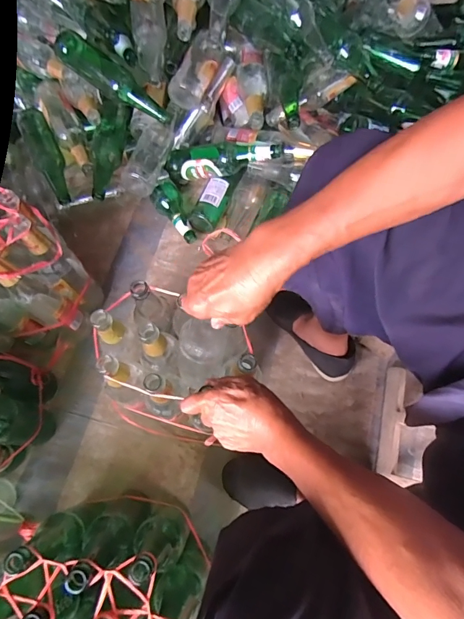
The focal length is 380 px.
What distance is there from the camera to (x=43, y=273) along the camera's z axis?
669 mm

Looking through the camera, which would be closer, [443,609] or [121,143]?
[443,609]

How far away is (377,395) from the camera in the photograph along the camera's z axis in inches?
28.79

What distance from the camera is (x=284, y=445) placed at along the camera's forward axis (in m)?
0.39

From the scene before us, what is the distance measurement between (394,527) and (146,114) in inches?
33.57

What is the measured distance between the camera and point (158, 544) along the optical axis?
498mm

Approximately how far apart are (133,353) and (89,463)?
25.1cm

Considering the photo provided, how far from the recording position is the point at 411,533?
0.894 feet

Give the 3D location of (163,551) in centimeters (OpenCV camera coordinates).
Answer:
(-8.8, 31.3, 48.6)

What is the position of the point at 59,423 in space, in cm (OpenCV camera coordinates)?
(-33.2, 21.9, 72.5)

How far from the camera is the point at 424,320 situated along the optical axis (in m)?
0.40

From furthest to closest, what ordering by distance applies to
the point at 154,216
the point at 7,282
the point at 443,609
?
the point at 154,216
the point at 7,282
the point at 443,609

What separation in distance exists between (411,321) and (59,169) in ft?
2.57

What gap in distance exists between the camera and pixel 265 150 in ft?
2.52

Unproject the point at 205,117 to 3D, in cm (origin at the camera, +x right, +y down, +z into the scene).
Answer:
(-6.2, -45.1, 88.2)

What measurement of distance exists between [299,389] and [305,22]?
2.351ft

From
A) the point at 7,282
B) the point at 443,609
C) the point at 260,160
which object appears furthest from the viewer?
the point at 260,160

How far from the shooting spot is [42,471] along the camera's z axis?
697mm

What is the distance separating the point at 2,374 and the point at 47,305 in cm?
13.5

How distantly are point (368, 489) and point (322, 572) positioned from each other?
0.240 ft

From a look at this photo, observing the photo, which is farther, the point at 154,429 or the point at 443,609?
the point at 154,429

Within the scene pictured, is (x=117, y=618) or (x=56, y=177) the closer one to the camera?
(x=117, y=618)

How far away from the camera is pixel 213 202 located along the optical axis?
0.83 metres
